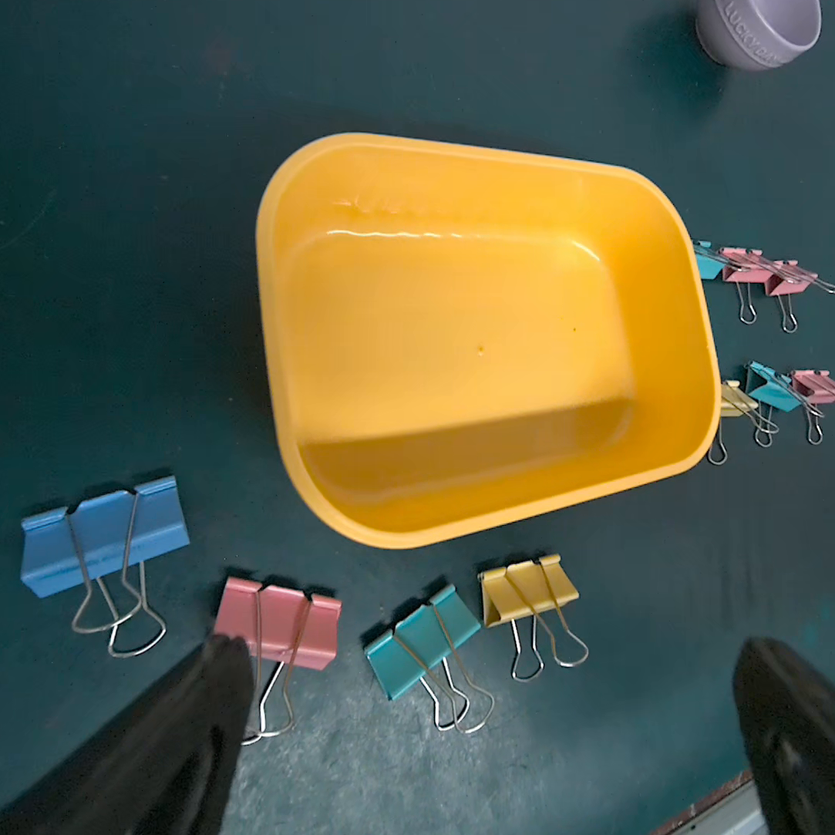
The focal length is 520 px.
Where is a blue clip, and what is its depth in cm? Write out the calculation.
Pixel: (98, 519)
Edges: (88, 499), (112, 572)
Apparent span = sqrt((112 - 88)^2 + (572 - 499)^2) = 77 px
True span ≈ 2.9 cm
Distance = focal length * true span / apparent span = 520 * 2.9 / 77 = 19.6 cm
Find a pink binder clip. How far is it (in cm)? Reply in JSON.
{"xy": [283, 622], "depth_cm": 22.5}
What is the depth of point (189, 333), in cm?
23.3
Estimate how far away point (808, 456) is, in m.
0.44
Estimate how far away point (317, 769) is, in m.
0.23
